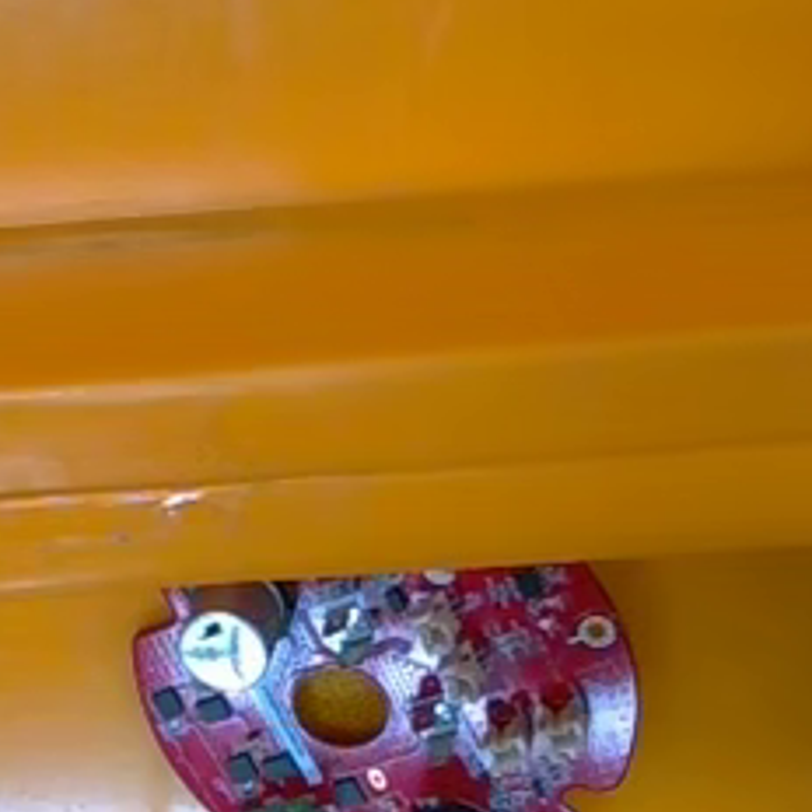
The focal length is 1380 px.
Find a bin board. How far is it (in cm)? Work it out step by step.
Position in the image: (386, 736)
Opposite edges: (176, 772), (637, 743)
Size in the image = √((637 - 176)² + (772 - 743)²) = 462 px
Physical size ≈ 8.7 cm
Distance = focal length · physical size / size in the image = 1380 · 8.7 / 462 = 26.0 cm
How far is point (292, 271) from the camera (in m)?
0.21
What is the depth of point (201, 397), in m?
0.17
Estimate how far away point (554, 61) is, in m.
0.22
